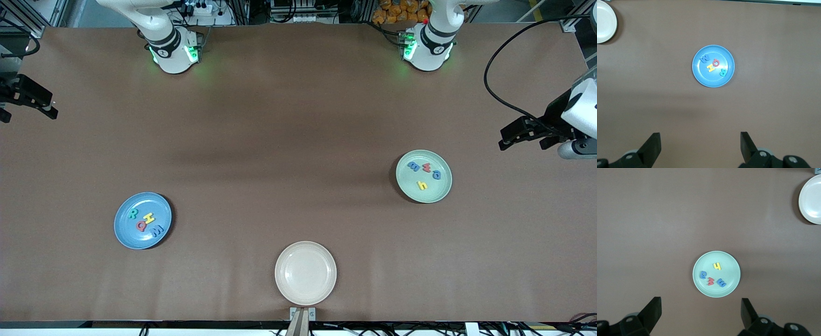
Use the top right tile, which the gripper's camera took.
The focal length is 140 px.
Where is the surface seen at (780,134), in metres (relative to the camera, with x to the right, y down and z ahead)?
(0.353, 0.251, 0.669)

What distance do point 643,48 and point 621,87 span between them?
0.723 feet

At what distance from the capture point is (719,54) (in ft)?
2.130

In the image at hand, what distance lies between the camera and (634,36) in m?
0.656

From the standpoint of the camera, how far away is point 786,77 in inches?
25.78

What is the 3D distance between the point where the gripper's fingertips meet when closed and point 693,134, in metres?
0.549

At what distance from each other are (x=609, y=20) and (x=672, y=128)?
60.5 cm

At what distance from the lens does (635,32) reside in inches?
25.78

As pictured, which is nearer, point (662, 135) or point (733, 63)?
point (733, 63)

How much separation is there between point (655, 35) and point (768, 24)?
0.546m

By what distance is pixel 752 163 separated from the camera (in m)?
0.092

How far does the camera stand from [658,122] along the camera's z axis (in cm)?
67.3

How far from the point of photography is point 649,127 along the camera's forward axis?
0.675 m

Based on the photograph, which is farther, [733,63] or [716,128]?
[716,128]

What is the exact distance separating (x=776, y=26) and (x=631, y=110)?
82.2 cm

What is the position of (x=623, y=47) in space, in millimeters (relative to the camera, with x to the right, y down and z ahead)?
(-424, -184, 659)

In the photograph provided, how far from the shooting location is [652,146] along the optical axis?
0.419ft

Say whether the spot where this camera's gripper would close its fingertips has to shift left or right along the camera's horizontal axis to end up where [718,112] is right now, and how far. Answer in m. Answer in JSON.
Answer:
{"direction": "right", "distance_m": 0.055}

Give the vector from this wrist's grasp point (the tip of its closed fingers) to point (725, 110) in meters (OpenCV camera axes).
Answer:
(0.087, 0.067, 0.502)

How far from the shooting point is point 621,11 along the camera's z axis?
25.62 inches

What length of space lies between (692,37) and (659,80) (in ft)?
0.865

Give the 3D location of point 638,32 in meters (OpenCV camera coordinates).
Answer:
(-0.347, -0.253, 0.655)

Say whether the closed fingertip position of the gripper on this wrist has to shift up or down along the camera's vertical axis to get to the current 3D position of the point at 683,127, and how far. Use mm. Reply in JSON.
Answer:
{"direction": "down", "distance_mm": 156}
